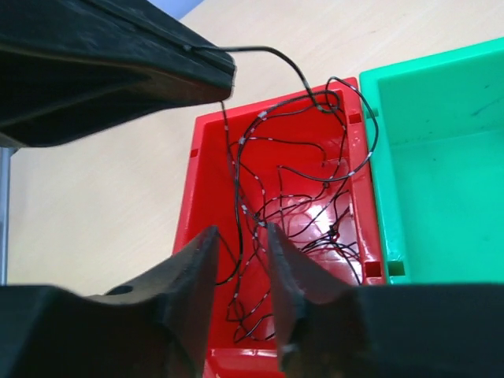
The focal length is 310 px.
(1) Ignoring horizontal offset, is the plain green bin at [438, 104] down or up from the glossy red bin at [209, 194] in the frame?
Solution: up
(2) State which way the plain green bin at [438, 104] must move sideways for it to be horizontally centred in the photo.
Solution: left
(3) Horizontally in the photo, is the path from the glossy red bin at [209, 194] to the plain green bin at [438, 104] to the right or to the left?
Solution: right
